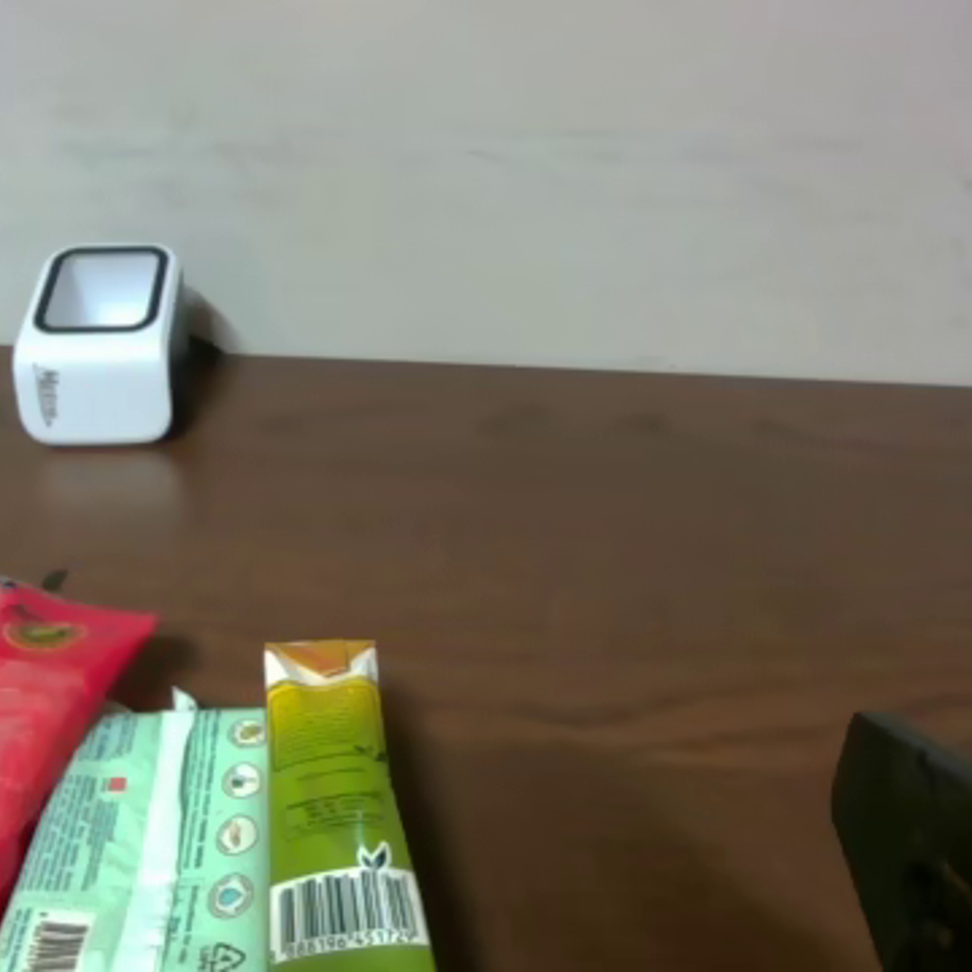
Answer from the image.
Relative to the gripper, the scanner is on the left.
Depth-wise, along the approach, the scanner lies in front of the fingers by 40 cm.
